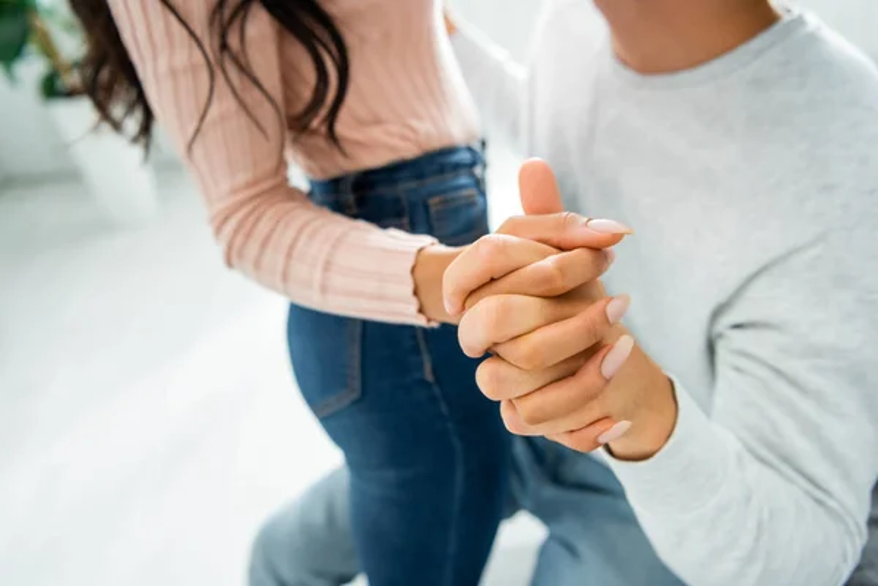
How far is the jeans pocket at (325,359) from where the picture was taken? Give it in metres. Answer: 1.102
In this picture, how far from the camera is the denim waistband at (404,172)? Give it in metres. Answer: 1.094
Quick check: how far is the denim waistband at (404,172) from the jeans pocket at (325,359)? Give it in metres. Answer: 0.241
